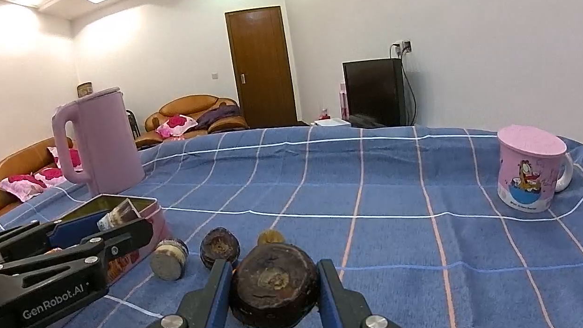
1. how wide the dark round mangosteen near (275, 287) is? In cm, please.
3.4
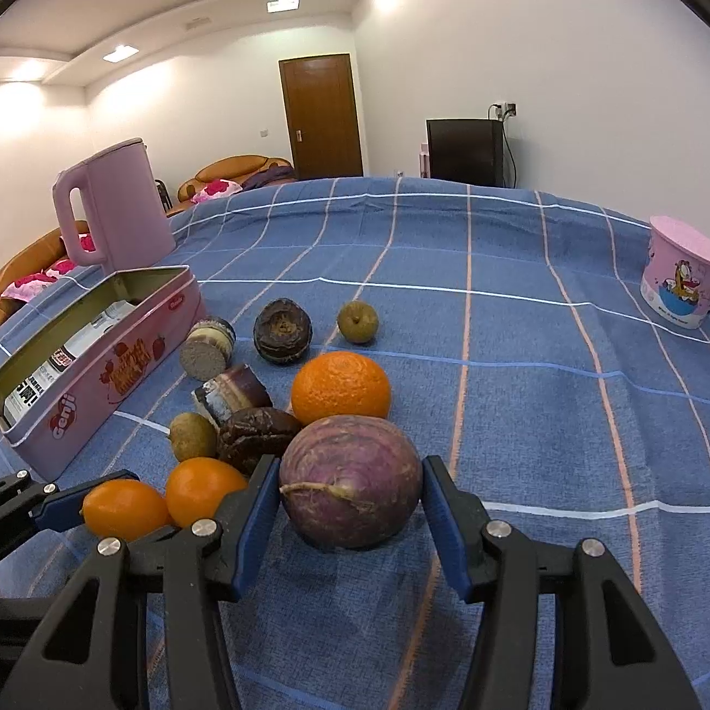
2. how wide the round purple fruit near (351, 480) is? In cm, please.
4.7
